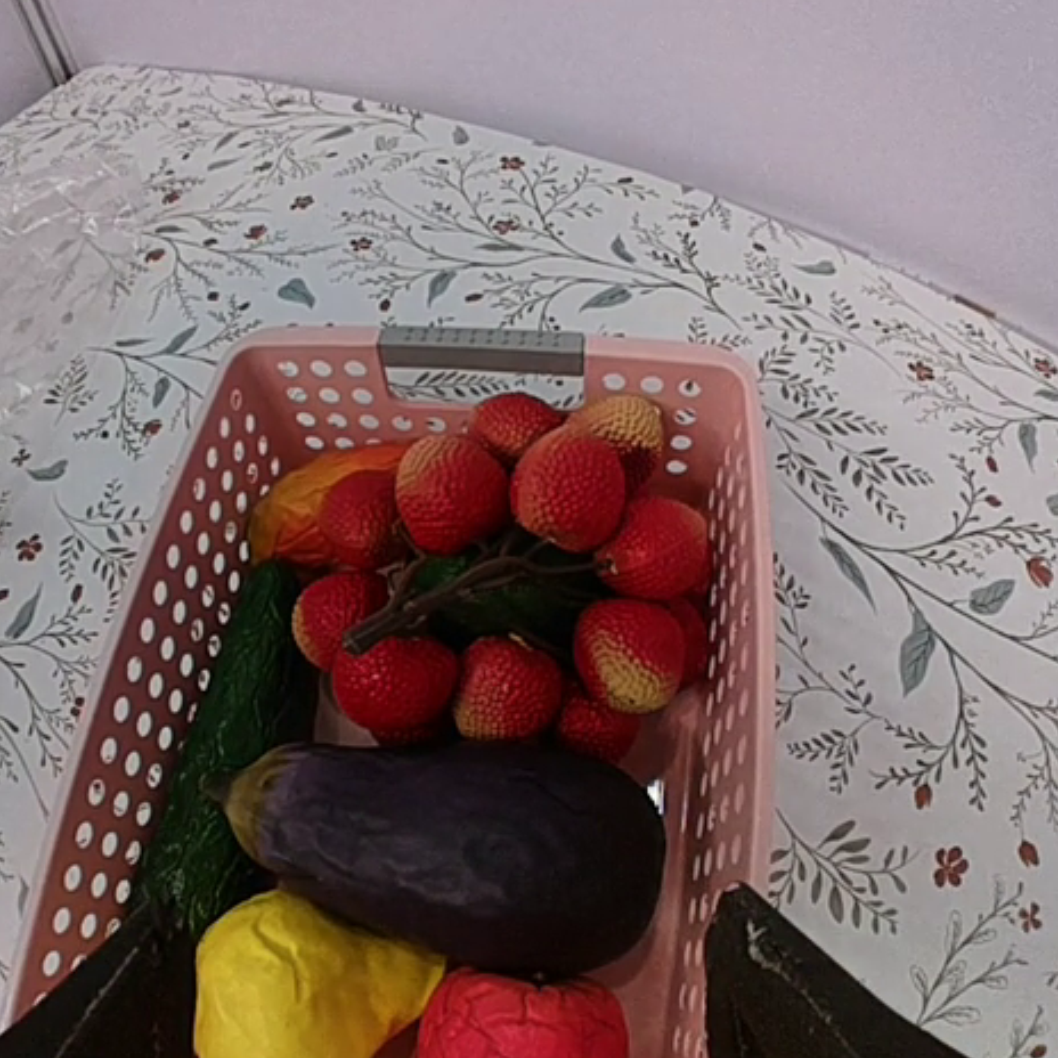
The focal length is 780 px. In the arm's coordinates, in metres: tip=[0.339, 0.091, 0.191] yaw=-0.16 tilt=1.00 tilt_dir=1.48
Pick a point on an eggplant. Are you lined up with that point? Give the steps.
Eggplant: pixel (507, 858)
Going straight down, the gripper lands at: (496, 950)
Offset right in the picture: about 0.005 m
Offset up in the picture: about 0.025 m
Picture right, in the arm's axes = (cos(yaw), sin(yaw)) = (cos(-0.16), sin(-0.16)) = (0.987, -0.159)
Picture up, in the arm's axes = (-sin(yaw), cos(yaw)) = (0.159, 0.987)
Move = offset right * picture right + offset up * picture up = 0.005 * (0.987, -0.159) + 0.025 * (0.159, 0.987) = (0.009, 0.024) m
Goal = tip + move = (0.339, 0.091) + (0.009, 0.024) = (0.348, 0.115) m
Length of the move = sqrt(0.009^2 + 0.024^2) = 0.026 m
Lined up (within 0.02 m)? 0.026 >= 0.02, so no
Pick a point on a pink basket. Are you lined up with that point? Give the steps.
Pink basket: pixel (299, 391)
Going straight down, the gripper lands at: (496, 950)
Offset right in the picture: about -0.070 m
Offset up in the picture: about 0.215 m
Picture right, in the arm's axes = (cos(yaw), sin(yaw)) = (cos(-0.16), sin(-0.16)) = (0.987, -0.159)
Picture up, in the arm's axes = (-sin(yaw), cos(yaw)) = (0.159, 0.987)
Move = offset right * picture right + offset up * picture up = -0.070 * (0.987, -0.159) + 0.215 * (0.159, 0.987) = (-0.035, 0.223) m
Goal = tip + move = (0.339, 0.091) + (-0.035, 0.223) = (0.304, 0.314) m
Length of the move = sqrt((-0.035)^2 + 0.223^2) = 0.226 m
Lined up (within 0.02 m)? 0.226 >= 0.02, so no
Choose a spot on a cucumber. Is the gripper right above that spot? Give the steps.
Cucumber: pixel (258, 705)
Going straight down, the gripper lands at: (496, 950)
Offset right in the picture: about -0.083 m
Offset up in the picture: about 0.088 m
Picture right, in the arm's axes = (cos(yaw), sin(yaw)) = (cos(-0.16), sin(-0.16)) = (0.987, -0.159)
Picture up, in the arm's axes = (-sin(yaw), cos(yaw)) = (0.159, 0.987)
Move = offset right * picture right + offset up * picture up = -0.083 * (0.987, -0.159) + 0.088 * (0.159, 0.987) = (-0.068, 0.100) m
Goal = tip + move = (0.339, 0.091) + (-0.068, 0.100) = (0.271, 0.191) m
Length of the move = sqrt((-0.068)^2 + 0.100^2) = 0.121 m
Lined up (within 0.02 m)? 0.121 >= 0.02, so no
